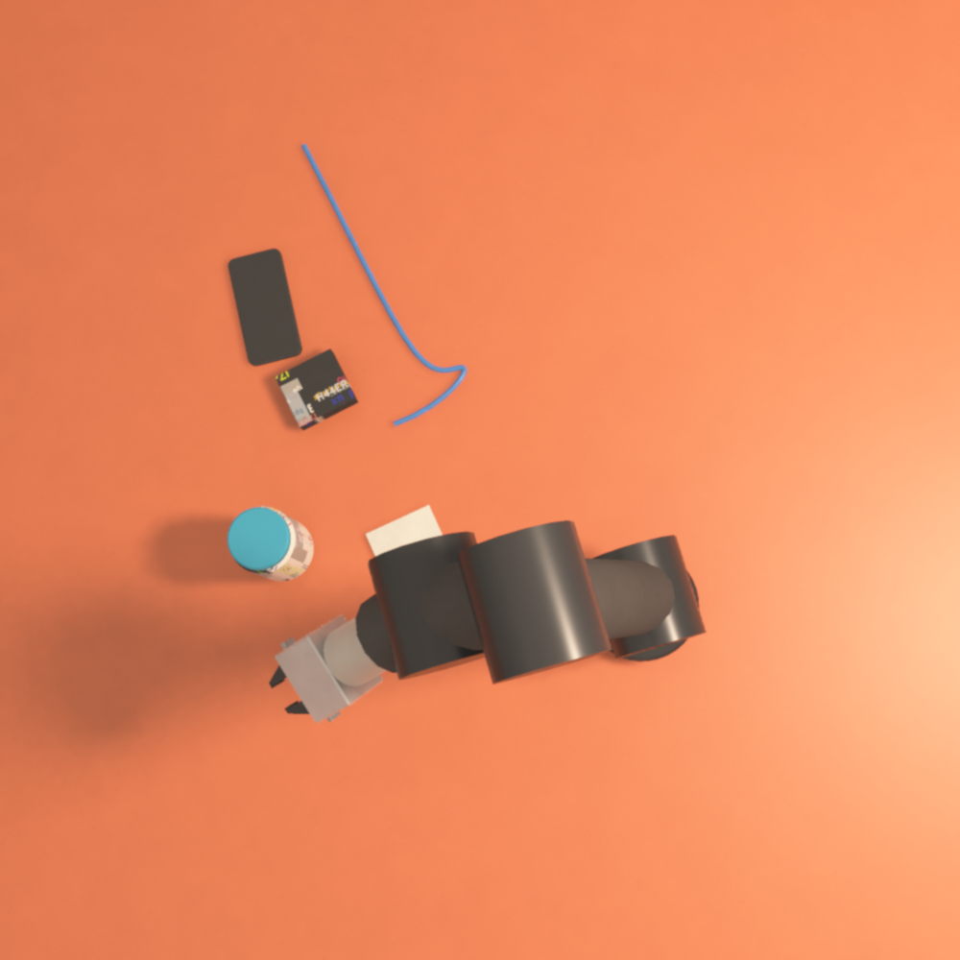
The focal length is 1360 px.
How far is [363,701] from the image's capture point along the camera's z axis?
1624mm

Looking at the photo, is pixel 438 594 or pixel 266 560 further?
pixel 266 560

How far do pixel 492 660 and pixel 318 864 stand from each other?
2.082 ft

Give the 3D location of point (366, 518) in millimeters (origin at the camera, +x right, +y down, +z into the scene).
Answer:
(-138, 47, 1658)

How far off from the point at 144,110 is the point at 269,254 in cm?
26.4

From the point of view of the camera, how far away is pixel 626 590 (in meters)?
1.243

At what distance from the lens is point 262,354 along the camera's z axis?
1.693m

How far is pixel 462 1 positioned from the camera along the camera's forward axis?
1.753 metres

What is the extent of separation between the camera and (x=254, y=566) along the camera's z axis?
5.011 feet

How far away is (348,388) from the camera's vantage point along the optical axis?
5.445 feet

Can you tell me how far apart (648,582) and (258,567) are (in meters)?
0.457

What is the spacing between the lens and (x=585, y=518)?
1.636 m

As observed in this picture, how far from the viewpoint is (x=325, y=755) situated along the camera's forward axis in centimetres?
161.8

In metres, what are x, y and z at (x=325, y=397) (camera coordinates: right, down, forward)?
(-0.187, -0.100, 1.660)

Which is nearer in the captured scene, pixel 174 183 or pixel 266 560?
pixel 266 560

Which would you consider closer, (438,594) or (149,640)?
(438,594)

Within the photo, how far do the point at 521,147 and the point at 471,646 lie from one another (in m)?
0.795
